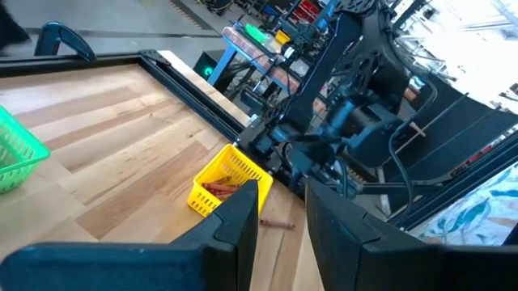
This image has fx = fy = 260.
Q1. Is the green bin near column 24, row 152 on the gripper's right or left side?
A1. Left

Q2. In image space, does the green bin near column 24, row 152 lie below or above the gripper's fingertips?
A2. Above

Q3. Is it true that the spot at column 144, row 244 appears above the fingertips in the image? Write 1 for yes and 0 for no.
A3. 0

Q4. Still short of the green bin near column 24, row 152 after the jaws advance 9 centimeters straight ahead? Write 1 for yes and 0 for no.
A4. 1

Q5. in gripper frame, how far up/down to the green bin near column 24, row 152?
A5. 4.5 centimeters down

